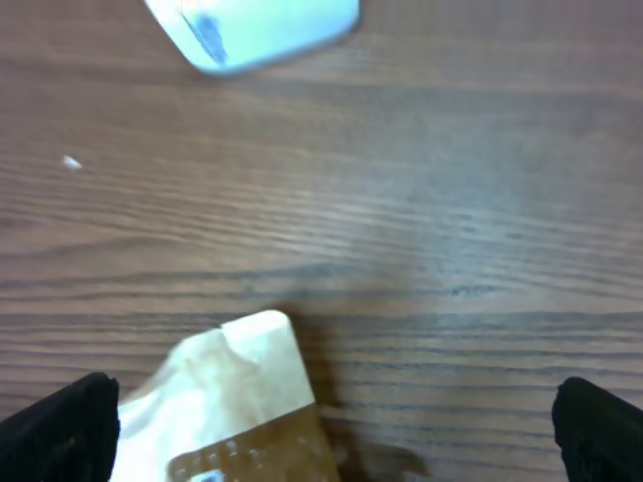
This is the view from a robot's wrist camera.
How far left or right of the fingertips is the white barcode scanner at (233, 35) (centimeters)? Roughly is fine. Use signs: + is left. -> 5
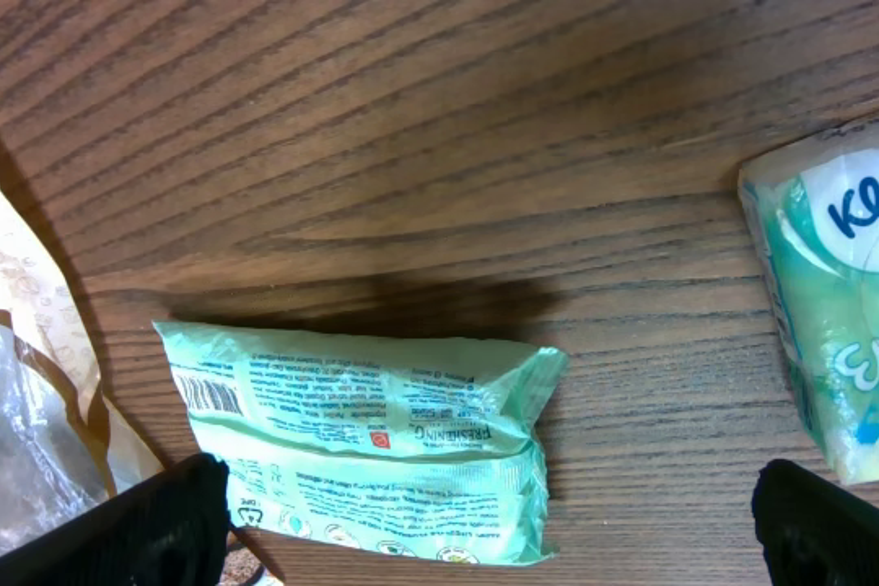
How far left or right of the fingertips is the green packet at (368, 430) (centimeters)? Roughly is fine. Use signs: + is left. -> 4
